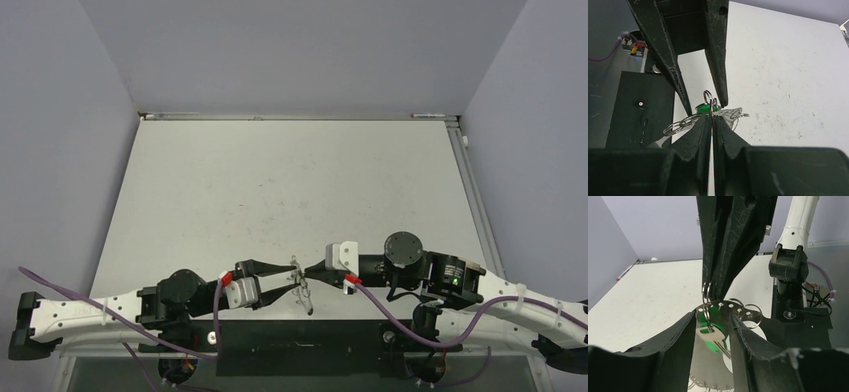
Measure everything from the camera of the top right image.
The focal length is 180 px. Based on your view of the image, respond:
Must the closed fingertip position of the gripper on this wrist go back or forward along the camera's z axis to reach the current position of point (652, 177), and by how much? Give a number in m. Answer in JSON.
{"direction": "back", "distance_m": 0.118}

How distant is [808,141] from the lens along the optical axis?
0.499 m

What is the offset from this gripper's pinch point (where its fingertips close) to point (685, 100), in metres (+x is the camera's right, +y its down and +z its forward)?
(-0.023, -0.016, 0.005)

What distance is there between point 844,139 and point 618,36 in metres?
0.723

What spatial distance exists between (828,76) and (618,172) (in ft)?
2.429

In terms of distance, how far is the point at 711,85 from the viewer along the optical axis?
1.611ft

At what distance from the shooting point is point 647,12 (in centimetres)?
12.9

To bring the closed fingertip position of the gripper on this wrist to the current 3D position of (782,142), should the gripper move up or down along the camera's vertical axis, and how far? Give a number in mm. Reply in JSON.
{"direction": "down", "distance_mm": 100}

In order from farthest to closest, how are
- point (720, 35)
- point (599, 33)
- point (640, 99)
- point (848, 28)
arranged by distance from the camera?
point (848, 28) > point (599, 33) > point (640, 99) > point (720, 35)

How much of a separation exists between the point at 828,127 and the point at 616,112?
58.7 centimetres

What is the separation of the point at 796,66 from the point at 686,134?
60.8 centimetres

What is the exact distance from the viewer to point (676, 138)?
1.331 ft

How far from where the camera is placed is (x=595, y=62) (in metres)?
0.429

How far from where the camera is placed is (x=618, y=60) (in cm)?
44.8

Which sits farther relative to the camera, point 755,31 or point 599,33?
point 755,31

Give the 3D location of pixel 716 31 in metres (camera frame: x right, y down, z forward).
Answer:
(-0.002, -0.055, 0.146)

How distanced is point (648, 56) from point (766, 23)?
45.1 centimetres

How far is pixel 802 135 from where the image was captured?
0.502 meters

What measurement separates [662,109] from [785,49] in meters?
0.479

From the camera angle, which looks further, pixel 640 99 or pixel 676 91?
pixel 640 99

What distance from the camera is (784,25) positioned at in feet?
2.301

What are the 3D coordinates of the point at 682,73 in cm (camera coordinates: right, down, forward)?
(-9.8, -6.6, 48.3)

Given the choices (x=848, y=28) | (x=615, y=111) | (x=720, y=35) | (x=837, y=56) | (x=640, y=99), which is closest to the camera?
(x=720, y=35)

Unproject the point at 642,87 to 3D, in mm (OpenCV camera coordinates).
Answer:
(-186, -26, 431)

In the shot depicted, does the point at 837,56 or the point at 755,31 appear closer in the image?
the point at 755,31

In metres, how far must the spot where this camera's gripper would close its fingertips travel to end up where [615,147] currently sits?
0.310

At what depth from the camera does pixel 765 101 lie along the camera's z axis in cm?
51.8
